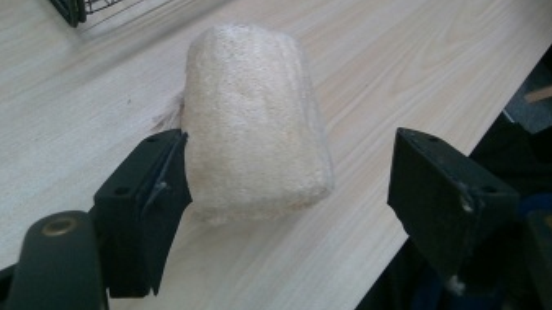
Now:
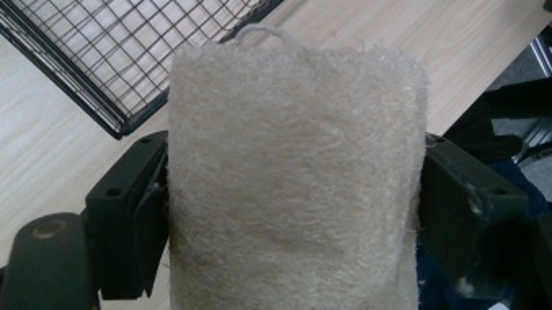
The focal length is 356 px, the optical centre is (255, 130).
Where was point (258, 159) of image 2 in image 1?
moved
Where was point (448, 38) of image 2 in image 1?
[466, 23]
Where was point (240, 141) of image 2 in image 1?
moved
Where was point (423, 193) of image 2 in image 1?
on the gripper
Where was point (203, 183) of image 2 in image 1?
moved
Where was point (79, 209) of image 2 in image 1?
out of view
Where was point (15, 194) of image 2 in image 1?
out of view
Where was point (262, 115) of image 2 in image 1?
moved
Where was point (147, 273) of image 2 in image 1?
on the gripper
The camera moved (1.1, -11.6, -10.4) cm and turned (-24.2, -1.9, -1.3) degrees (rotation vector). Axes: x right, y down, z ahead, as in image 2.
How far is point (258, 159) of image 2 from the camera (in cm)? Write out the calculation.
Same point in image 1: it moved, so can't triangulate
Depth ≈ 6.9 cm
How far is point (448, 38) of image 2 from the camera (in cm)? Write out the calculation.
Same point in image 1: (466, 23)
Lens distortion: small
Without the rotation = (466, 23) rotated by (24.2, 1.9, 1.3) degrees = (547, -177)
Shift in y = -177 - 38 = -215 px
Pixels from centre = -177 - 130 = -307 px
Depth = (focal length × move down - pixels from centre × move ahead) / shift = (356 × (-11.6) - (-307) × (-10.4)) / (-215) = (-4129.6 - 3192.8) / (-215) = -7322.4 / (-215) = 34.1 cm
